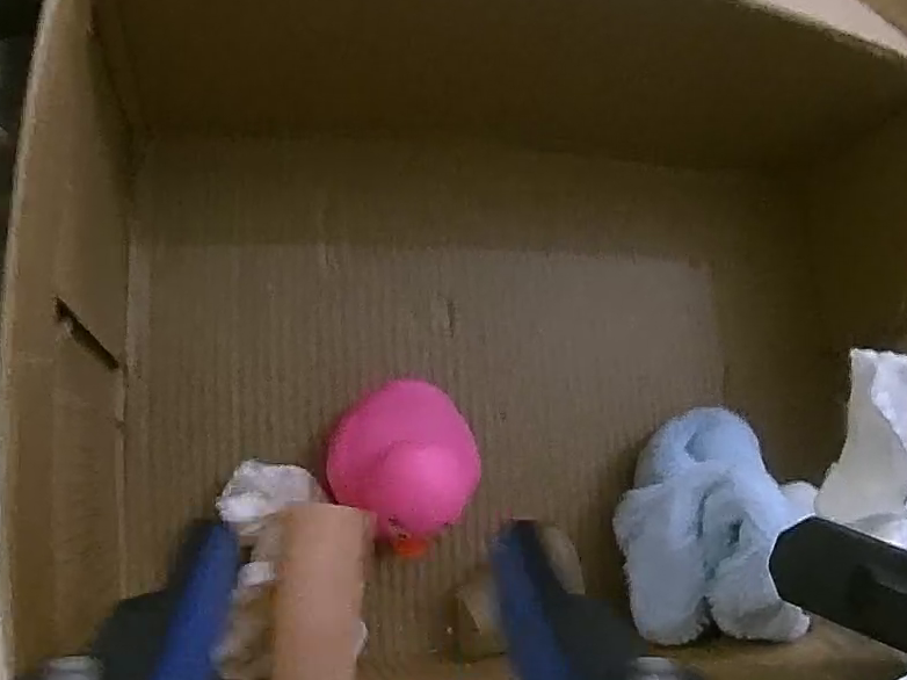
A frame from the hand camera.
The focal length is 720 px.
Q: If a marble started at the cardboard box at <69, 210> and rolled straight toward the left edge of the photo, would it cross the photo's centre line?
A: no
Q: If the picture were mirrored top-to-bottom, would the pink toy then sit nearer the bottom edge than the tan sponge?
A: yes
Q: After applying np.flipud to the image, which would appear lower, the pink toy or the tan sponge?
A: the pink toy
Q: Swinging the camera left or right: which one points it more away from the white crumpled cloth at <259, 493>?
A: right
